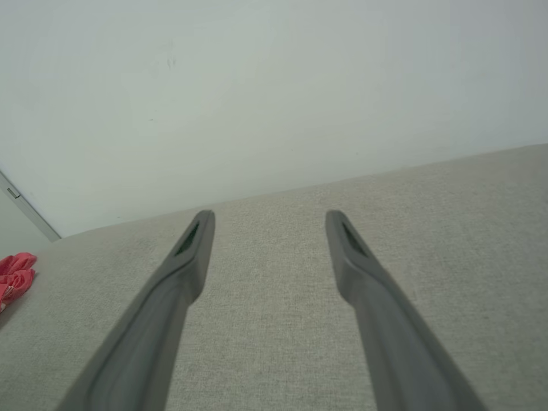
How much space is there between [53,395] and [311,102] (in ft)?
1.87

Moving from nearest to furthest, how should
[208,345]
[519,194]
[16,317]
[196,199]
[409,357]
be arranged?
[409,357], [208,345], [519,194], [16,317], [196,199]

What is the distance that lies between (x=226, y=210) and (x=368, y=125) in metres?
0.33

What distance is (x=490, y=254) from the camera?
25.7 cm

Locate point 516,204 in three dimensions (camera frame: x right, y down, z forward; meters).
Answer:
(0.263, -0.001, 0.300)

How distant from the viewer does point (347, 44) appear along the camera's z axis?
1.588ft

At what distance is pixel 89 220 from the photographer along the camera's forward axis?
2.711 feet

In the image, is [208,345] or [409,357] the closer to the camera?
[409,357]

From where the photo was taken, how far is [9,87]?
611mm

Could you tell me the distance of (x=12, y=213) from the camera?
2.522 feet

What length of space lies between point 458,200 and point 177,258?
35.1 cm

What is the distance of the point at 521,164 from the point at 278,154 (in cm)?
40.8

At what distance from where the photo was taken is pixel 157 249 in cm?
43.0

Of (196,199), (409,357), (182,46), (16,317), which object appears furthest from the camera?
(196,199)

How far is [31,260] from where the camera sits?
0.56 meters

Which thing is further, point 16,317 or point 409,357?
point 16,317

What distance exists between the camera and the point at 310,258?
0.32 metres

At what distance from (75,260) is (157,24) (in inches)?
18.45

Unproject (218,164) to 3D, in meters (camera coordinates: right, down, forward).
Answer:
(-0.130, -0.096, 0.648)

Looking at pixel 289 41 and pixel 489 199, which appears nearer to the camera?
pixel 489 199

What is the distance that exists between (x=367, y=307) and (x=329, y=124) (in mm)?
532

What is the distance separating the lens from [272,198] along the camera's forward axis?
472 millimetres

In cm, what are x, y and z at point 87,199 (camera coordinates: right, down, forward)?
(-53.9, -1.8, 77.8)
